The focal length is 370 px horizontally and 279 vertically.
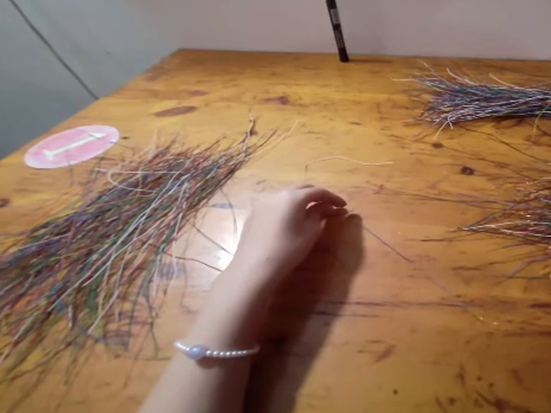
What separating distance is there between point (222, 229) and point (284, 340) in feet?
0.497

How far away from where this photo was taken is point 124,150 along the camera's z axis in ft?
1.853

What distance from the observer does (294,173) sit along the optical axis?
460 mm

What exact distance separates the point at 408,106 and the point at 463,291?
1.098 ft

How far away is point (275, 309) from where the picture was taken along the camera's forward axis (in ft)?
1.159

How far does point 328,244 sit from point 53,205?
1.026 ft

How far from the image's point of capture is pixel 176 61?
0.743 meters

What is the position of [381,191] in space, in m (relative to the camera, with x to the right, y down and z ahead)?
(0.109, -0.016, 0.403)

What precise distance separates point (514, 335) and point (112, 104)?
67.7cm

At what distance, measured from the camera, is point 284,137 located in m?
0.510

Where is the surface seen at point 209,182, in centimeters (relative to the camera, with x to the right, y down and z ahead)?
(-7.2, -3.8, 48.1)

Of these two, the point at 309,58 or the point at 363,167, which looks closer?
the point at 363,167

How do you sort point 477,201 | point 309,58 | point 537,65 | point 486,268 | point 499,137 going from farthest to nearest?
point 309,58 > point 537,65 > point 499,137 > point 477,201 > point 486,268

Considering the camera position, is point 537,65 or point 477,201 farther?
point 537,65

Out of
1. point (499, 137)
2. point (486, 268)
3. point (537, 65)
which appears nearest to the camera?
point (486, 268)

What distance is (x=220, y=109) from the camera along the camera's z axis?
23.36 inches

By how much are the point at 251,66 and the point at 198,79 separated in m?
0.093

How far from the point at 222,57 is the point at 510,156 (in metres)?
0.587

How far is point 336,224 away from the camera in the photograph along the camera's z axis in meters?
0.393

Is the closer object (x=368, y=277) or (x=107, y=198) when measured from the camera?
(x=368, y=277)

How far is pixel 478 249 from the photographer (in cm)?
32.4

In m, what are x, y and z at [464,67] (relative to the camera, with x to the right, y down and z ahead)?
(0.297, -0.298, 0.525)

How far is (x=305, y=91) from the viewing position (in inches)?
22.74
